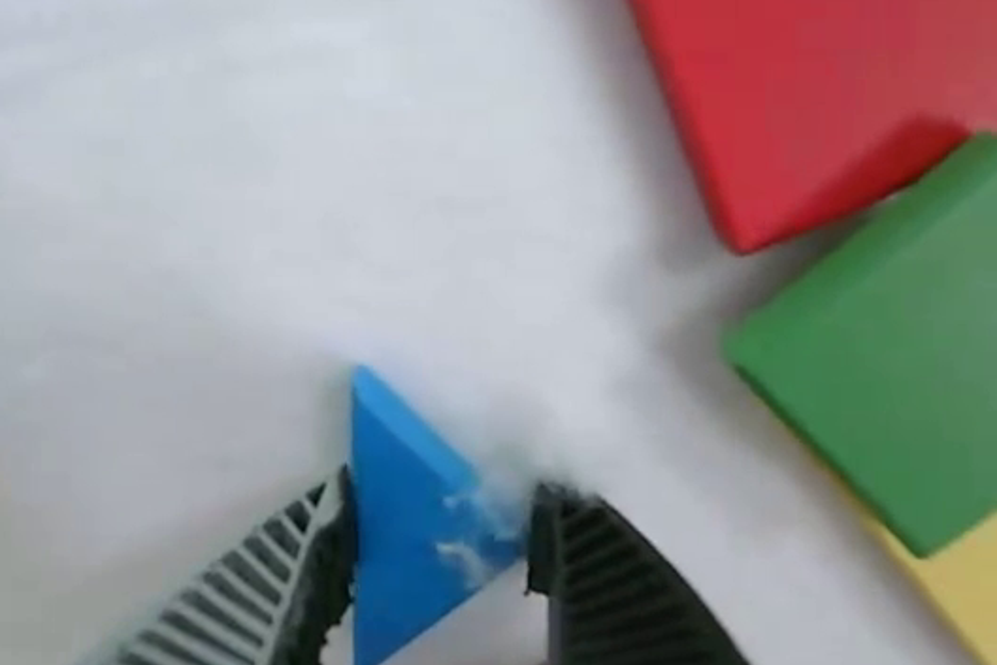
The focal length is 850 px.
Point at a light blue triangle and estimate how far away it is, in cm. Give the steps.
Location: (408, 547)
Opposite edges: (359, 520), (527, 519)
Size in the image = sqrt((527 - 359)^2 + (520 - 519)^2) = 168 px
Actual size ≈ 2.3 cm
Depth = focal length * actual size / size in the image = 850 * 2.3 / 168 = 11.6 cm
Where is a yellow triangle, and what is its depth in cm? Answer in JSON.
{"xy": [973, 601], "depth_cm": 11.4}
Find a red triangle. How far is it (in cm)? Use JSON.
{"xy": [820, 49], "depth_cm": 9.1}
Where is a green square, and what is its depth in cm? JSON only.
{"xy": [894, 372], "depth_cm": 9.4}
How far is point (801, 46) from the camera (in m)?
0.09
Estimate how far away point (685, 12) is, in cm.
9.0
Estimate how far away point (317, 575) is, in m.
0.10
